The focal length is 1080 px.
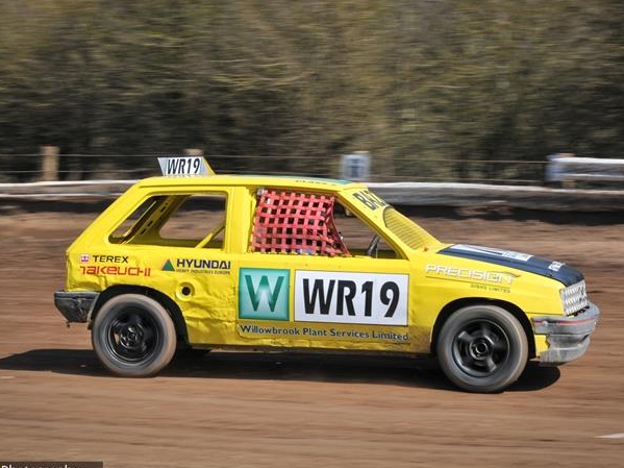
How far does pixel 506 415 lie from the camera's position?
24.7 feet

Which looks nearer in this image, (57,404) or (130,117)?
(57,404)

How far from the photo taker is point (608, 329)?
10.5 m

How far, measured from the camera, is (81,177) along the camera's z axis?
19978mm

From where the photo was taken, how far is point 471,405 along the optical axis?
7792 mm

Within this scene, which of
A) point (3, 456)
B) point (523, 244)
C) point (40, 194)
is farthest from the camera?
point (40, 194)

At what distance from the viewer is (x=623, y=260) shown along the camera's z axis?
13.9m

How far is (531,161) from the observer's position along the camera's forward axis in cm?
1874

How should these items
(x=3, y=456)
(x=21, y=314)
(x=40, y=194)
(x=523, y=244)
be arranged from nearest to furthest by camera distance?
(x=3, y=456) → (x=21, y=314) → (x=523, y=244) → (x=40, y=194)

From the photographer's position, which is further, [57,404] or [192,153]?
[192,153]

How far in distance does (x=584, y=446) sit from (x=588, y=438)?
20 centimetres

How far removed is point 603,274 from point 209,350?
5.81m

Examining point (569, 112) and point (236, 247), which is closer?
point (236, 247)

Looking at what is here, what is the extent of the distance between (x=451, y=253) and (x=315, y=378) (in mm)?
1491

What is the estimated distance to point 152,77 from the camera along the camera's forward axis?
19.7 m

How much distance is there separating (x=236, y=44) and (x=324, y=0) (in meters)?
1.77

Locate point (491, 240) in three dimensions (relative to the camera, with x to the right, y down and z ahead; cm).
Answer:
(248, 9, 1499)

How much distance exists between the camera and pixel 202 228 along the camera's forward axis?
53.5ft

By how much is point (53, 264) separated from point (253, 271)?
7.08m

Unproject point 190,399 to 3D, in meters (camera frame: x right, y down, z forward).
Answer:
(-0.90, 1.22, 8.03)

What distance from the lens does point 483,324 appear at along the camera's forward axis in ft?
26.7

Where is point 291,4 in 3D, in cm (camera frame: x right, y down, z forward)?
(-38, -417, 1972)

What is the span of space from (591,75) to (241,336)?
11593 millimetres
